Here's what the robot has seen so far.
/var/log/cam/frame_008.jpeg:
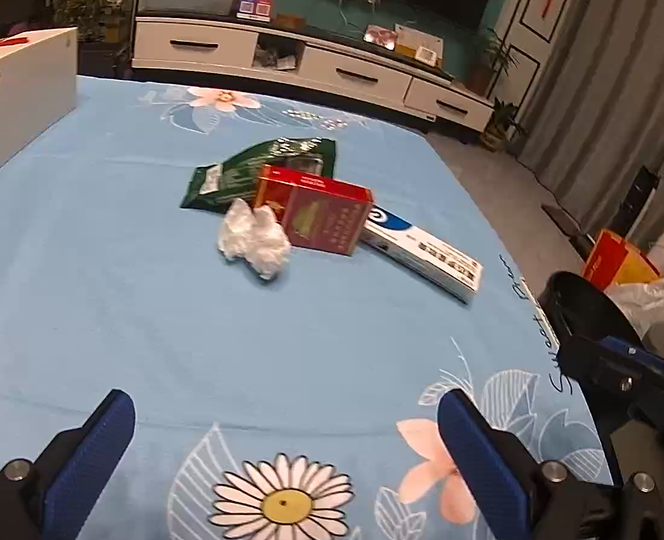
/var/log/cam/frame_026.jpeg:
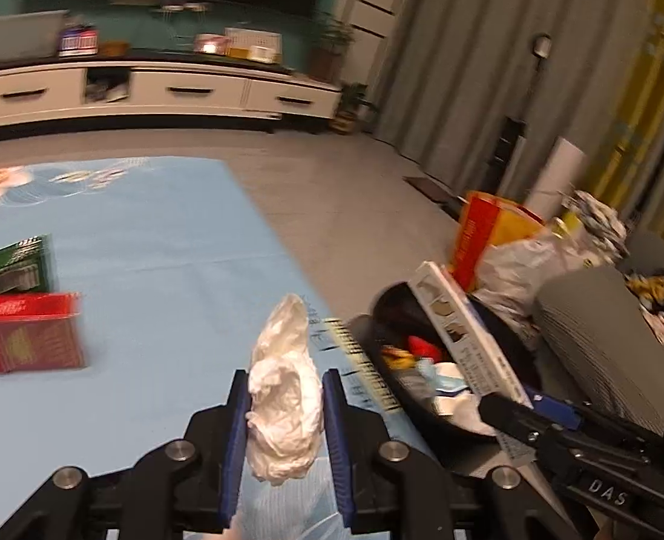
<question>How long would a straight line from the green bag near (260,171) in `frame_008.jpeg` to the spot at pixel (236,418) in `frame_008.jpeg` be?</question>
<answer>About 17.5 cm, straight-line.</answer>
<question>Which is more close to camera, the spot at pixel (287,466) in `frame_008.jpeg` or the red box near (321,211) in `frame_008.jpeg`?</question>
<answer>Pretty sure it's the spot at pixel (287,466) in `frame_008.jpeg`.</answer>
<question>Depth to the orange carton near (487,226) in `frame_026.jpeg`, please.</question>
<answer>Looks like 123.2 cm.</answer>
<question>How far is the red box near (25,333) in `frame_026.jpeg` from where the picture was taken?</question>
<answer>The camera is 17.3 cm from the red box near (25,333) in `frame_026.jpeg`.</answer>
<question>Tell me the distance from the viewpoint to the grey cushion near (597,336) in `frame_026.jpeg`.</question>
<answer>It's roughly 62.1 cm from the lens.</answer>
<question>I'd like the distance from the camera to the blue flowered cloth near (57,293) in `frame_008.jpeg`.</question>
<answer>Estimated at 19.6 cm.</answer>
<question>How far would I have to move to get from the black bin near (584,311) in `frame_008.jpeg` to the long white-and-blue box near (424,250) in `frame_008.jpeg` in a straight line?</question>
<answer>About 34.8 cm, straight-line.</answer>
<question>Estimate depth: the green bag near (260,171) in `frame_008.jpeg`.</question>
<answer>It's roughly 26.8 cm from the lens.</answer>
